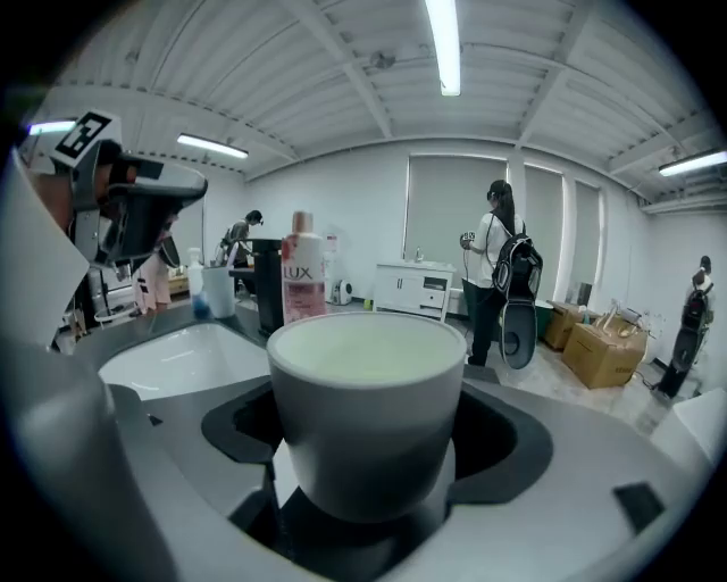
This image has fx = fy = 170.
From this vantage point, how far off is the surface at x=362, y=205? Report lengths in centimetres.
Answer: 317.7 centimetres
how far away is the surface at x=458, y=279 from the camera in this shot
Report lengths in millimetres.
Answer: 2871 millimetres
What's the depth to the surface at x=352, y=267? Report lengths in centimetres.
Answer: 349.5 centimetres
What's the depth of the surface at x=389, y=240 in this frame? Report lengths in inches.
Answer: 124.4 inches
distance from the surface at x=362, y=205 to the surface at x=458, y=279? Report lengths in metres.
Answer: 2.285 metres
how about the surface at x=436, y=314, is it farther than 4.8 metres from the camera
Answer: No
